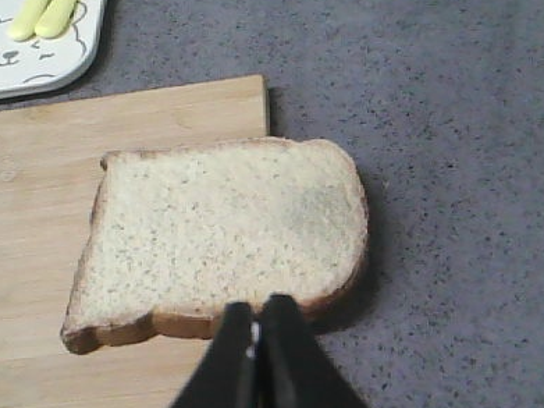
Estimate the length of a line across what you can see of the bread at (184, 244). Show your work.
Physical span ≈ 13.5 cm
Edges: (83, 254), (367, 226)
Apparent span = √((367 − 83)² + (254 − 226)²) = 285 px
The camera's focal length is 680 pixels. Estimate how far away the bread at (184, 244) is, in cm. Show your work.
Depth = focal length × physical span / apparent span = 680 × 13.5 / 285 = 32.2 cm
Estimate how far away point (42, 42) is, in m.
0.51
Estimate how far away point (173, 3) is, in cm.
52.3
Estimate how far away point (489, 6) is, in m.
0.45
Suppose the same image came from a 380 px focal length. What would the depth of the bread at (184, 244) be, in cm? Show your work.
Depth = focal length × physical span / apparent span = 380 × 13.5 / 285 = 18.0 cm
